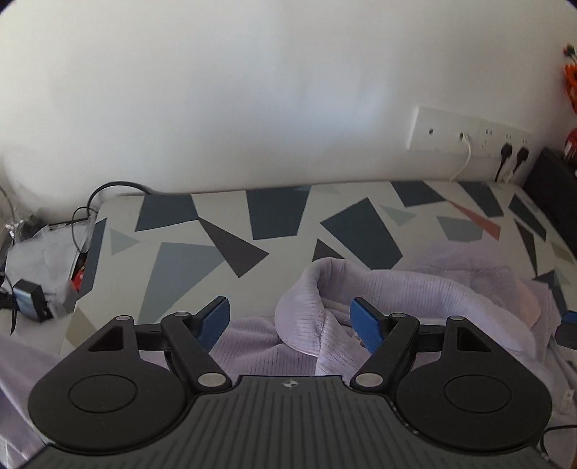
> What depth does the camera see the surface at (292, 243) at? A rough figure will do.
35 centimeters
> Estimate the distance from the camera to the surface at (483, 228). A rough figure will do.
39 centimeters
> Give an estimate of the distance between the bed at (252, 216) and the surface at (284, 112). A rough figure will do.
18 centimeters
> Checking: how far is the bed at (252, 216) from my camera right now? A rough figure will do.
38 centimeters
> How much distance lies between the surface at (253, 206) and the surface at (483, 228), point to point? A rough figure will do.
40 centimeters
